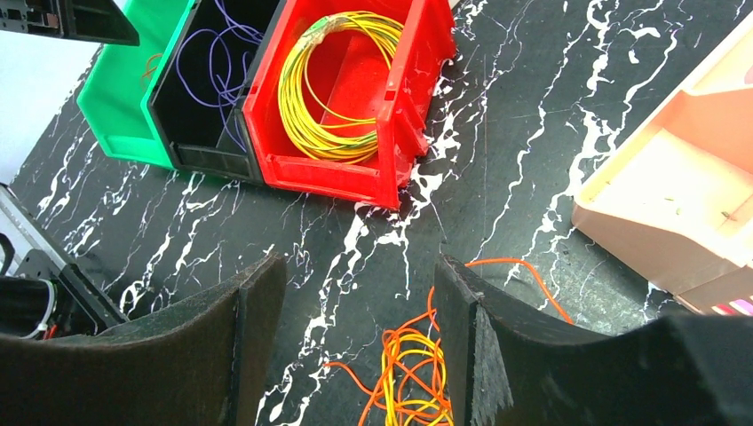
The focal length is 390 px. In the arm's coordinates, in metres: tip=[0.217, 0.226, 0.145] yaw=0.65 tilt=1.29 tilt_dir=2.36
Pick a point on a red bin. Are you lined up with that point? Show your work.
Red bin: pixel (409, 116)
Spot straight below the gripper: (444, 308)
Error right in the picture ≈ -0.001 m
Error up in the picture ≈ 0.120 m
Picture right, in the arm's axes = (cos(yaw), sin(yaw)) = (cos(0.65), sin(0.65)) = (0.796, 0.605)
Picture up, in the arm's axes = (-sin(yaw), cos(yaw)) = (-0.605, 0.796)
Move = error right × picture right + error up × picture up = -0.001 × (0.796, 0.605) + 0.120 × (-0.605, 0.796) = (-0.073, 0.095) m
New position = tip + move = (0.217, 0.226) + (-0.073, 0.095) = (0.144, 0.321) m
Length of the move = √((-0.073)² + 0.095²) = 0.120 m
Lined up (within 0.02 m)? 0.120 ≥ 0.02, so no
